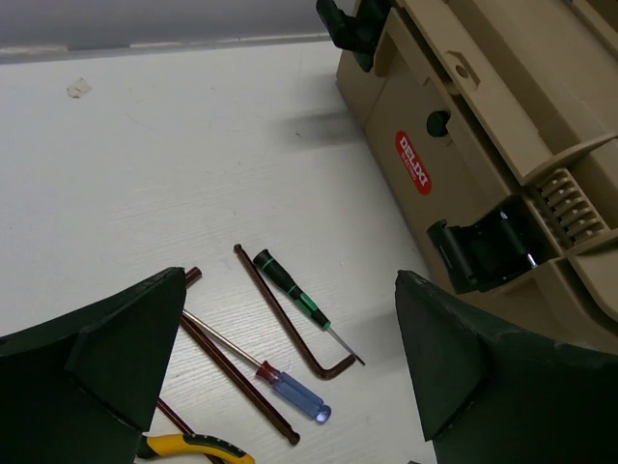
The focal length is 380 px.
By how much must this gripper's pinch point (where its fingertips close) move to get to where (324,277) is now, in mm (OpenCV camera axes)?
(29, 27, 246)

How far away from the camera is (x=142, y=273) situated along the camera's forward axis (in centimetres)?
36.1

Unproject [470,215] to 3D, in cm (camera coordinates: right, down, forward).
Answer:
(14.8, -1.8, 33.2)

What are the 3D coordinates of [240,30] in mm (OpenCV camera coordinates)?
(-90, -302, 555)

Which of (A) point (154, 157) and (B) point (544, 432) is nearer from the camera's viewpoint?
(B) point (544, 432)

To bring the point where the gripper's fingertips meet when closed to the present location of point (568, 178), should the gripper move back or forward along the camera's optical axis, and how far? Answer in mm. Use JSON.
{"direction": "forward", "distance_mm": 88}

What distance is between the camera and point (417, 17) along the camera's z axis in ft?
1.039

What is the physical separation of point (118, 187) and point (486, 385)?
1.328 ft

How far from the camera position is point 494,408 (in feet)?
0.236

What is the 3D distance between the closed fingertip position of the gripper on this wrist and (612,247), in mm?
205

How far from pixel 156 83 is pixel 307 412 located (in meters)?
0.420

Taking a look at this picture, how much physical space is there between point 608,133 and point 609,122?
14 mm

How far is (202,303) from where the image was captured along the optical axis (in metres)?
0.359

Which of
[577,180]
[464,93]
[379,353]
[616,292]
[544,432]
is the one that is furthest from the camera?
[379,353]

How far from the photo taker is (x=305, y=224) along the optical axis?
0.420 meters

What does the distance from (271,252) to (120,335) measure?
298 millimetres

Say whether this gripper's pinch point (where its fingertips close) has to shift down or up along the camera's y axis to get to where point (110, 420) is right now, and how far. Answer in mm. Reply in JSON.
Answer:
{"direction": "down", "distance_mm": 30}

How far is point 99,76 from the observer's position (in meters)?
0.463

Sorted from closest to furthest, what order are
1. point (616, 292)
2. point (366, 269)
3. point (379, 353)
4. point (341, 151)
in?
point (616, 292)
point (379, 353)
point (366, 269)
point (341, 151)

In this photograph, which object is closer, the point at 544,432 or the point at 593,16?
the point at 544,432

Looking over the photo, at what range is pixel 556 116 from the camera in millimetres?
246

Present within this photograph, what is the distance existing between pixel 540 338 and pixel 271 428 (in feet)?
0.955

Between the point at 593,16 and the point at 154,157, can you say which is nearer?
the point at 593,16

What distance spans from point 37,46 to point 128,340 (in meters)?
0.537

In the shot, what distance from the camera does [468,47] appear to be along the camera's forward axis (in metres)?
0.295

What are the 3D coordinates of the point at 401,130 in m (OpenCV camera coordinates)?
(0.107, -0.113, 0.408)

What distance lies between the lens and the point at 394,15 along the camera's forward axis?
0.343 metres
